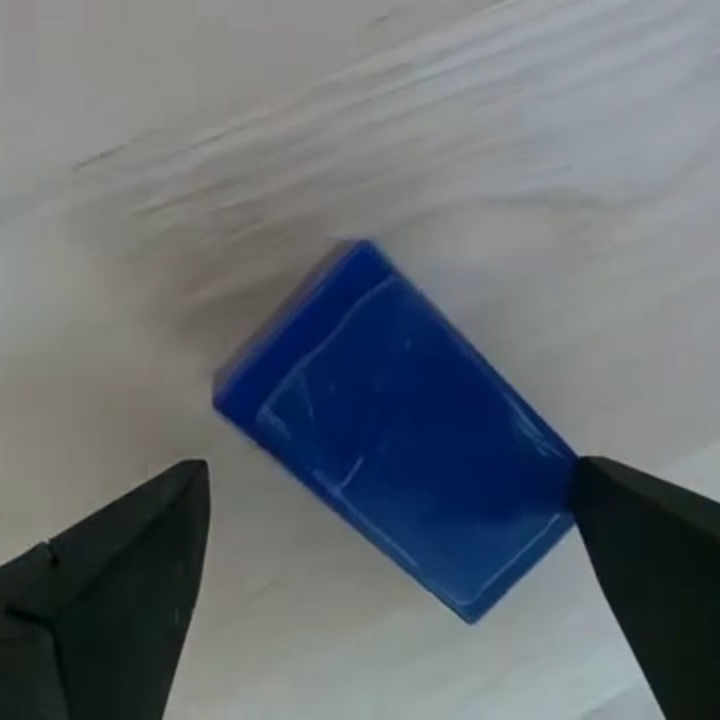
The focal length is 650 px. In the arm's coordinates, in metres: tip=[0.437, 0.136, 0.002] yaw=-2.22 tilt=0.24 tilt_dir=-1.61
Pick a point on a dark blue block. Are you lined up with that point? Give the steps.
Dark blue block: pixel (395, 449)
Where the gripper would land: (389, 479)
Offset right in the picture ≈ -0.002 m
Offset up in the picture ≈ 0.009 m
Picture right, in the arm's axes = (cos(yaw), sin(yaw)) = (cos(-2.22), sin(-2.22)) = (-0.605, -0.797)
Picture up, in the arm's axes = (-sin(yaw), cos(yaw)) = (0.797, -0.605)
Move = offset right × picture right + offset up × picture up = -0.002 × (-0.605, -0.797) + 0.009 × (0.797, -0.605) = (0.008, -0.004) m
Goal = tip + move = (0.437, 0.136) + (0.008, -0.004) = (0.445, 0.132) m
Length of the move = √(0.008² + (-0.004)²) = 0.009 m
Lined up (within 0.02 m)? 0.009 < 0.02, so yes
